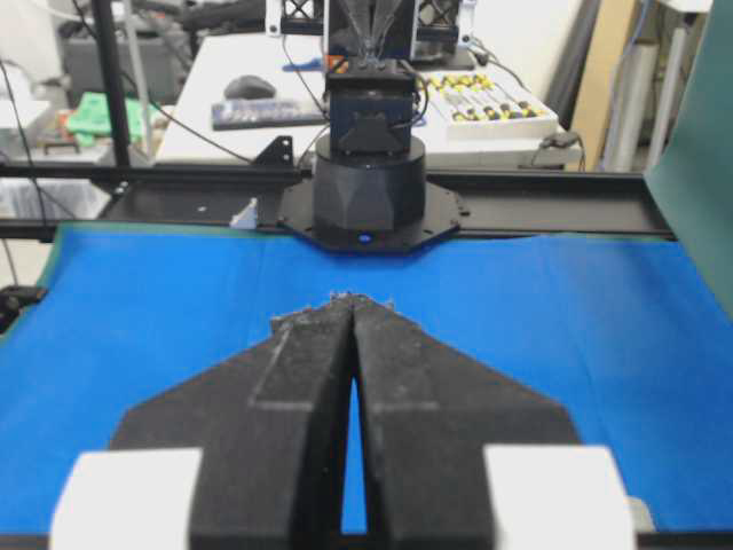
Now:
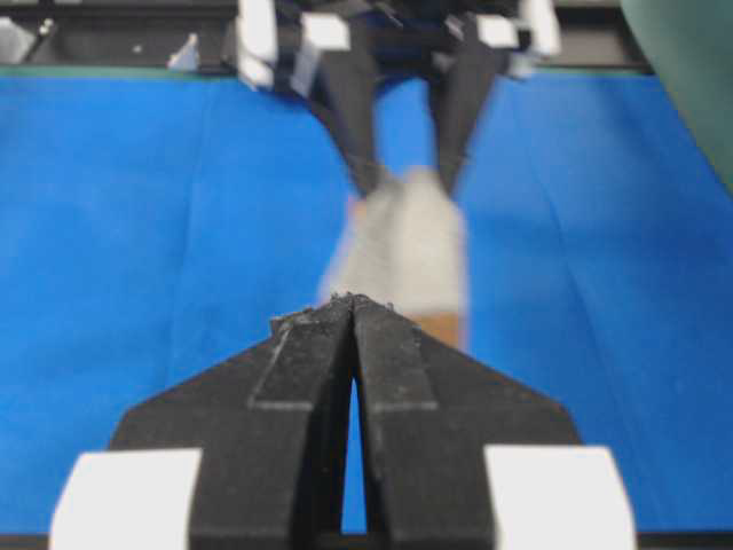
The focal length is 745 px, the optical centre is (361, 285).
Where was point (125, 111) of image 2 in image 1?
[189, 264]
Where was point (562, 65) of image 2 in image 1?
[588, 231]
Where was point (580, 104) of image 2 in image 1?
[607, 266]
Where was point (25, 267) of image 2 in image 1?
[94, 401]
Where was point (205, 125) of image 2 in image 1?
[261, 277]
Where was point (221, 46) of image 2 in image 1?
[278, 209]
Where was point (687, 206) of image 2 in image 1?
[713, 363]
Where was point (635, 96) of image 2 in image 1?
[658, 260]
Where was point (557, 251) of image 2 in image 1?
[589, 401]
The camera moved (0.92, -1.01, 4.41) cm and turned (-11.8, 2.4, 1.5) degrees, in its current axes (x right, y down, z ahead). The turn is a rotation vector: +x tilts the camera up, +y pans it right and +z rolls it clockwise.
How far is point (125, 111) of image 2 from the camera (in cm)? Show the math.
In image 1: (189, 264)
Lens distortion: small
With the camera's turn undone = (189, 264) rotated by (11.8, -2.4, -1.5) degrees = (148, 111)
Disparity in x = 148 − 125 = 23 px
Pixels from centre = 148 − 361 = -213 px
Depth = (focal length × move right − pixels from centre × move ahead) ÷ disparity = (745 × 0.92 − (-213) × 4.41) ÷ 23 = (685.4 − (-939.33)) ÷ 23 = 1624.73 ÷ 23 = 70.6 cm
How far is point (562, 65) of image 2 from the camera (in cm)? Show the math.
In image 1: (588, 231)
Lens distortion: small
With the camera's turn undone = (588, 231) rotated by (11.8, -2.4, -1.5) degrees = (559, 68)
Disparity in x = 559 − 562 = -3 px, too small to triangulate
Depth by eye ≈ 79.6 cm
